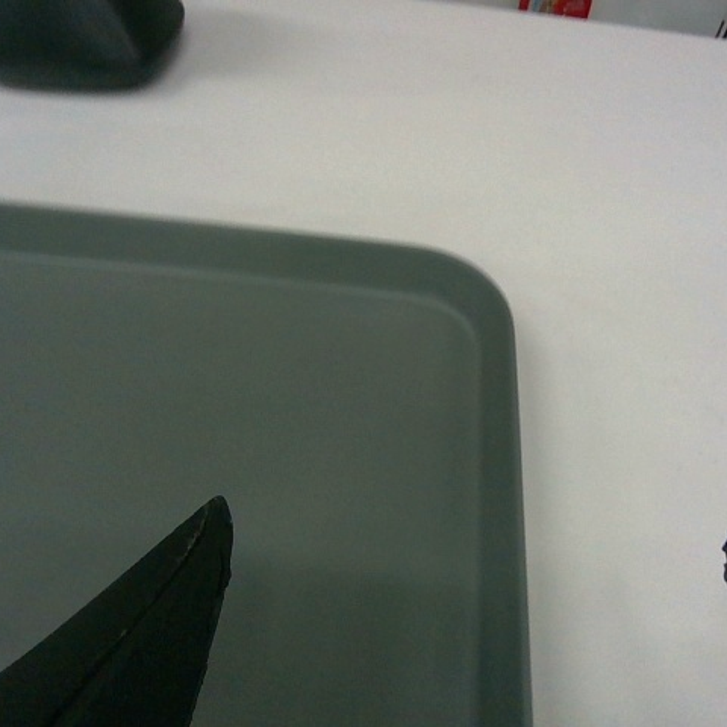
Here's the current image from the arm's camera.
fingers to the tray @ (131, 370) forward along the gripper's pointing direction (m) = 0.092
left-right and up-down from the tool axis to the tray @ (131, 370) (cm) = 10.4 to the left; 2.8 down
